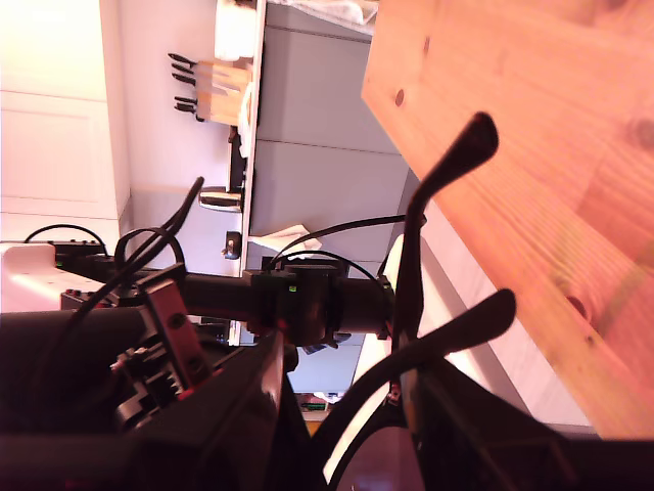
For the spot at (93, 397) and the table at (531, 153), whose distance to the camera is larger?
table at (531, 153)
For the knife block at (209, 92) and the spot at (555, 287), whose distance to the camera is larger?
knife block at (209, 92)
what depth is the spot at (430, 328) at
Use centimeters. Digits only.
44.1
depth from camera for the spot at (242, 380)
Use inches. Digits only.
3.9
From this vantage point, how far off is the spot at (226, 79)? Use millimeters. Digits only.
2354
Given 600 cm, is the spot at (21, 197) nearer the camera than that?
Yes
